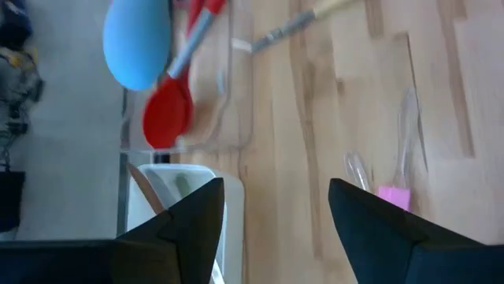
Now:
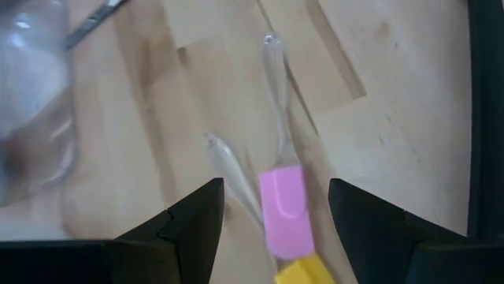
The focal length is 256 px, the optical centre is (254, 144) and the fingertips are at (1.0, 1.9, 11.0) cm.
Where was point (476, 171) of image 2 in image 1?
out of view
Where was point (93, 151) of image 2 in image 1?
[263, 136]
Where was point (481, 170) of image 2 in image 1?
out of view
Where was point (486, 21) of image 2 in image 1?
out of view
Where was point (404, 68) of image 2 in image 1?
out of view
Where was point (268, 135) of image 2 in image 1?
[391, 163]
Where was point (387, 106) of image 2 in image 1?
[488, 170]
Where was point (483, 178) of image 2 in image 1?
out of view
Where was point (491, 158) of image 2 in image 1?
out of view
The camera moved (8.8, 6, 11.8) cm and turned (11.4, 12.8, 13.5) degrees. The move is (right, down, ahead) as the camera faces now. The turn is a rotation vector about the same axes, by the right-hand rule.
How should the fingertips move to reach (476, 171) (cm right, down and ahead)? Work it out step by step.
In image 1: out of view, so can't triangulate
Estimated depth ~ 14.1 cm
Right of the camera ~ 12.4 cm
Down from the camera ~ 1.5 cm
From the fingertips = (right, down, depth) - fingertips = (12.4, 1.5, 14.1) - (1.0, 1.9, 11.0) = (11.4, -0.4, 3.1) cm
Between the fingers? no
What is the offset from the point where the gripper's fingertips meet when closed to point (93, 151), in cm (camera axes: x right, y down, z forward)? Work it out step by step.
In image 1: (263, 136)
Lens distortion: small
With the camera's turn undone = (263, 136) rotated by (-11.4, -12.8, -13.5) degrees = (209, 192)
Parallax in x = 209 - 93 = 116 px
Pixels from centre = 209 - 254 = -45 px
Depth = (focal length * move right - pixels from centre * move ahead) / parallax = (256 * 8.8 - (-45) * 11.8) / 116 = (2252.8 - (-531)) / 116 = 2783.8 / 116 = 24.0 cm
Right of the camera ~ -15.3 cm
Down from the camera ~ 0.6 cm
From the fingertips = (right, down, depth) - fingertips = (-15.3, 0.6, 24.0) - (1.0, 1.9, 11.0) = (-16.3, -1.3, 13.0) cm
Between the fingers? no
